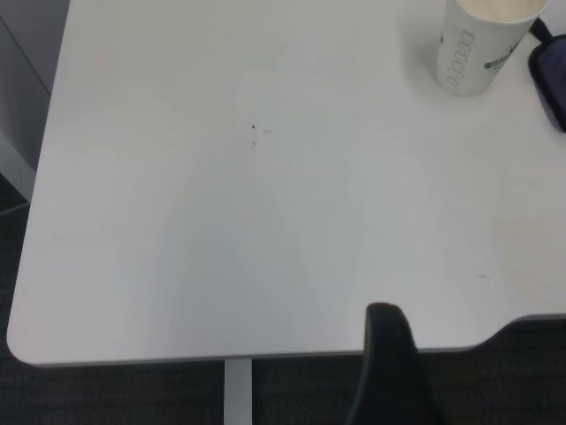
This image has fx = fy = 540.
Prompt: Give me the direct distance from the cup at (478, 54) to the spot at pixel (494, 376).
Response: ~99.6 cm.

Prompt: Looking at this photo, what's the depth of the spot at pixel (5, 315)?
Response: ~140.2 cm.

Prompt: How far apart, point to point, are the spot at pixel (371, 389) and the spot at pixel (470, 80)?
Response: ~51.2 cm.

